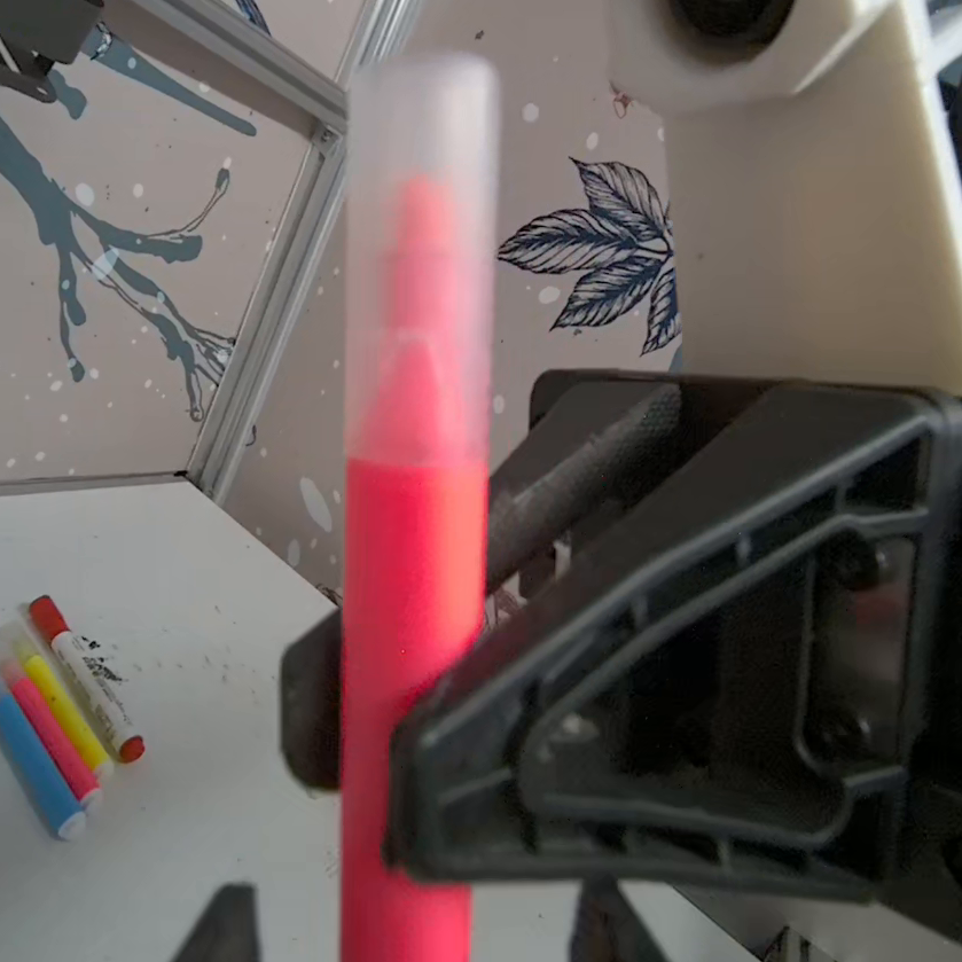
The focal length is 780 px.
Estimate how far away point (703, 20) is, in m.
0.109
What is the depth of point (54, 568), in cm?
62.1
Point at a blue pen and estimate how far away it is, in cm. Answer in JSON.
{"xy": [45, 784], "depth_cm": 43.0}
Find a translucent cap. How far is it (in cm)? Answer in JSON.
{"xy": [420, 101], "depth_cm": 7.4}
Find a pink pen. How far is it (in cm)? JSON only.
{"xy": [397, 292], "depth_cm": 7.6}
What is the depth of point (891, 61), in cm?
10.1
